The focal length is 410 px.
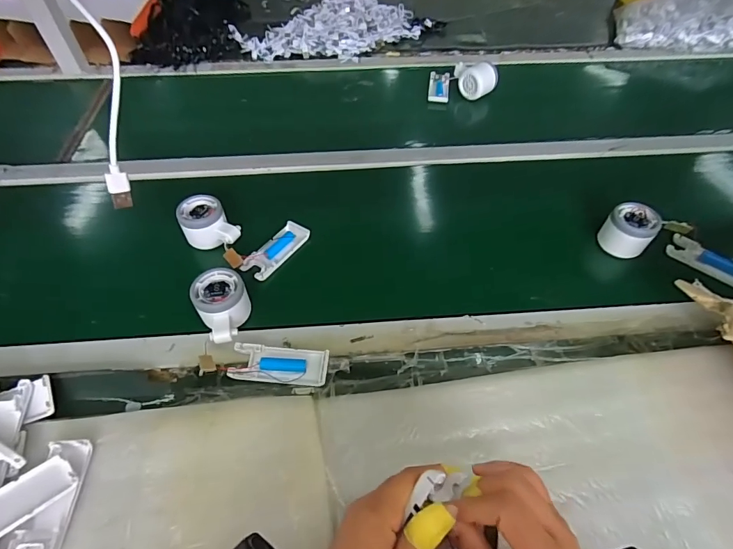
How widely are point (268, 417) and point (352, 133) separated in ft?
2.083

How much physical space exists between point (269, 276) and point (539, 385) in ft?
1.130

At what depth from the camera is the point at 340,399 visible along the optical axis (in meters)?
0.416

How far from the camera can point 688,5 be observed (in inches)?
36.60

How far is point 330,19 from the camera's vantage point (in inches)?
35.94

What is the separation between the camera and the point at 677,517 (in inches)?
13.99

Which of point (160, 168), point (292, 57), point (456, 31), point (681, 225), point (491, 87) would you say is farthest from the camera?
point (456, 31)

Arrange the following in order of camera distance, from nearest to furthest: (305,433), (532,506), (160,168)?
1. (532,506)
2. (305,433)
3. (160,168)

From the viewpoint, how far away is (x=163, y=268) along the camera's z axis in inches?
29.28

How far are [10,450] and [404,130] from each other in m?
0.773

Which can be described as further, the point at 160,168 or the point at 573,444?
the point at 160,168

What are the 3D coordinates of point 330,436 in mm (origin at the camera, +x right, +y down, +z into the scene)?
(-35, 158, 390)

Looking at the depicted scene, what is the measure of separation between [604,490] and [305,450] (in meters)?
0.277

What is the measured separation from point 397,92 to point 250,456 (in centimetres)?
71.9

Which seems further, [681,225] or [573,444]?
[681,225]

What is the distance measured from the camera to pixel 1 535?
323mm

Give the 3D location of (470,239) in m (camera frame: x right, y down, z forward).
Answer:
(0.204, -0.067, 0.799)

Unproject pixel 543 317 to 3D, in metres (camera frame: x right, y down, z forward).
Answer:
(0.210, 0.052, 0.485)

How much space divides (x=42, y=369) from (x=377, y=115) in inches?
27.48

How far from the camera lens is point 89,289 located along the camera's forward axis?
666mm

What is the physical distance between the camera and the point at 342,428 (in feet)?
1.294

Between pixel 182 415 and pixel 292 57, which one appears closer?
pixel 182 415

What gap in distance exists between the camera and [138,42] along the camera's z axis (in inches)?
35.00
